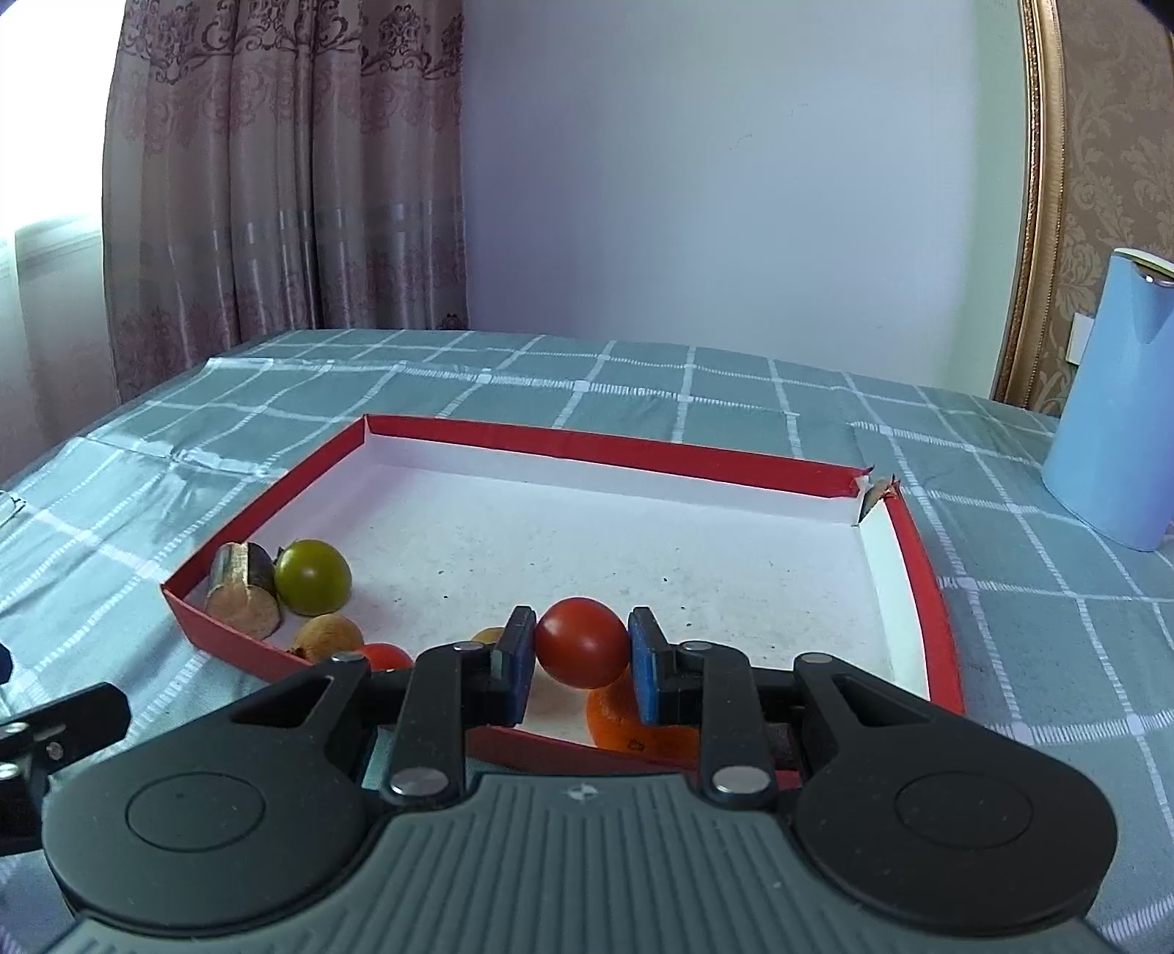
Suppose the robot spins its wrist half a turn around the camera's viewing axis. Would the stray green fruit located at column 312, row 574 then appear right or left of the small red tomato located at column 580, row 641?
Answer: Right.
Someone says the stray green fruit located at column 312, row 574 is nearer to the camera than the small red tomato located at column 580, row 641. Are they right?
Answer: No.
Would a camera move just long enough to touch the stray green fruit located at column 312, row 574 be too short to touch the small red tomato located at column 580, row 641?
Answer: No.
